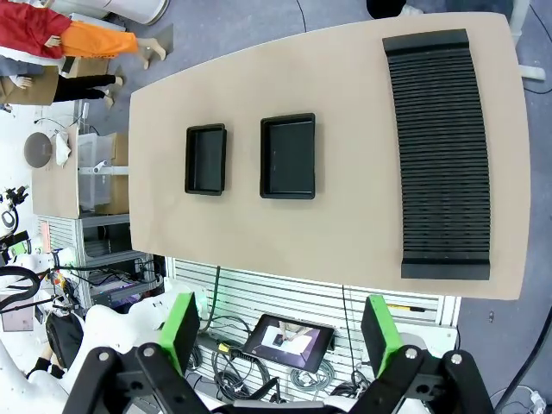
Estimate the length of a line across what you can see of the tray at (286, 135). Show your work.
Actual size ≈ 12.8 cm
Edge pixels: (260, 156), (314, 156)
Size in the image = 314 - 260 = 54 px
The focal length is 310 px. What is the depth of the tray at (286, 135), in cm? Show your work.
Depth = focal length × actual size / size in the image = 310 × 12.8 / 54 = 73.5 cm
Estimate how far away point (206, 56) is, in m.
1.916
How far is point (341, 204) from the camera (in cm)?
66.2
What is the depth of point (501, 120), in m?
0.468
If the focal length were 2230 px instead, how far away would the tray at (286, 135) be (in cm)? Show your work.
Depth = focal length × actual size / size in the image = 2230 × 12.8 / 54 = 528.6 cm
